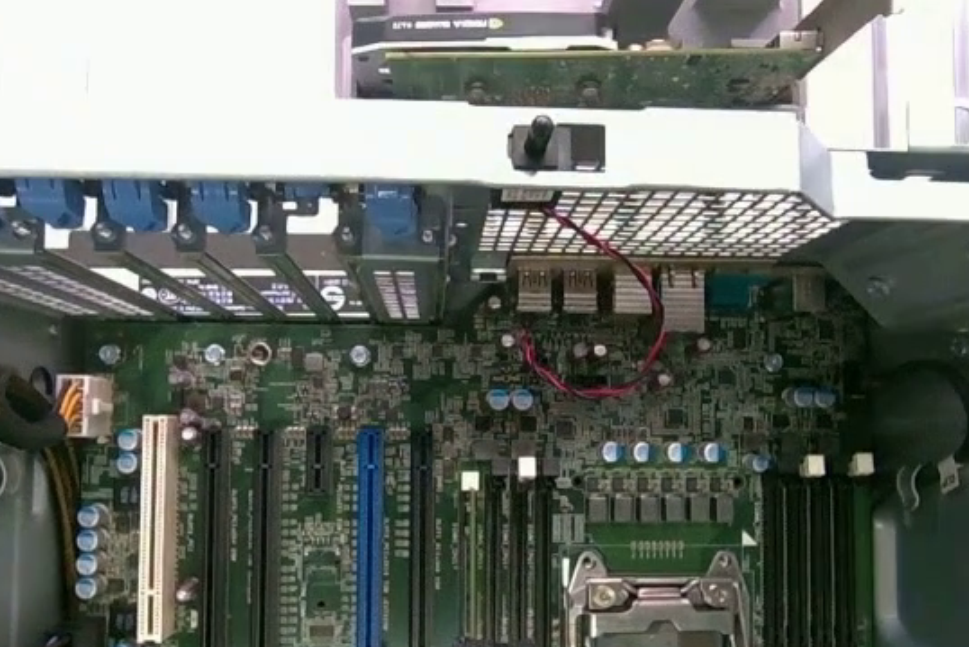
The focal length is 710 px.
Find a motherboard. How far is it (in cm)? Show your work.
Position in the image: (330, 507)
Edge pixels: (82, 555), (857, 526)
Size in the image = √((857 - 82)² + (555 - 526)²) = 776 px
Real size ≈ 31.3 cm
Depth = focal length · real size / size in the image = 710 · 31.3 / 776 = 28.6 cm
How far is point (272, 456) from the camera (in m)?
0.278
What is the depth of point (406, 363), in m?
0.292
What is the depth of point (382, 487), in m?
0.284
